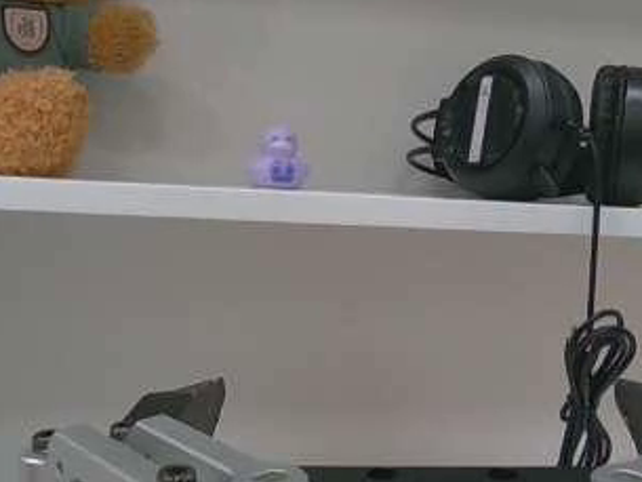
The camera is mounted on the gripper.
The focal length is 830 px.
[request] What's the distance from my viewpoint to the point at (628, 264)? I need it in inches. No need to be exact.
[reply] ~30 inches.
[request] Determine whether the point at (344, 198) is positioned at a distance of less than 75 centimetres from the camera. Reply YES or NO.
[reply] YES.
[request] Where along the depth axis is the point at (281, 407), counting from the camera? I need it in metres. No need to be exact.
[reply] ~0.73 metres.
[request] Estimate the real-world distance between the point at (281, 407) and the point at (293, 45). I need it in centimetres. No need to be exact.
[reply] ~32 centimetres.
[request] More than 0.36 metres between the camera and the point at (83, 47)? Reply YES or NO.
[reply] YES.
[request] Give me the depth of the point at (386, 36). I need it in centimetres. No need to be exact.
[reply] ~72 centimetres.
